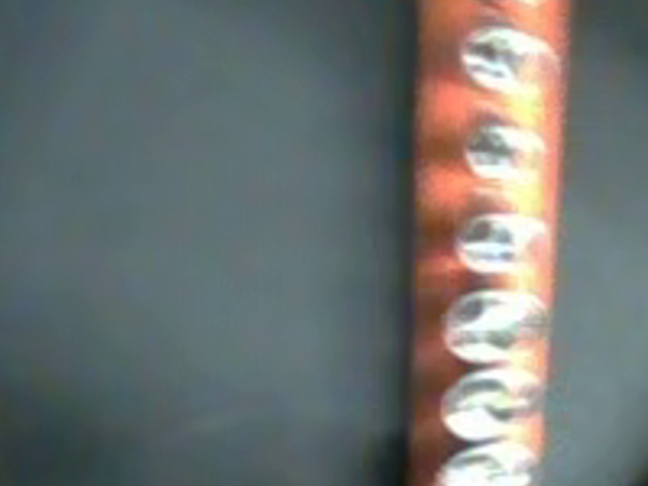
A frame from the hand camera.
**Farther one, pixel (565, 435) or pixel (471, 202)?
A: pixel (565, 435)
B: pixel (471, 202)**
A

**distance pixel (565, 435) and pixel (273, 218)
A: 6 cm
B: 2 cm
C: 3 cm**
A

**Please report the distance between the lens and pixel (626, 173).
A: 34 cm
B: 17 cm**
B

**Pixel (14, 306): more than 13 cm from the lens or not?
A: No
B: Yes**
B

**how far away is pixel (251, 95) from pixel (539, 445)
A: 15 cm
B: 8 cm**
B

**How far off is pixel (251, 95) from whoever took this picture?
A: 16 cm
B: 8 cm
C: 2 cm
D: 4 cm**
A

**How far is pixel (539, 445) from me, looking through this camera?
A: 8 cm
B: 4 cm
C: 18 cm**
C

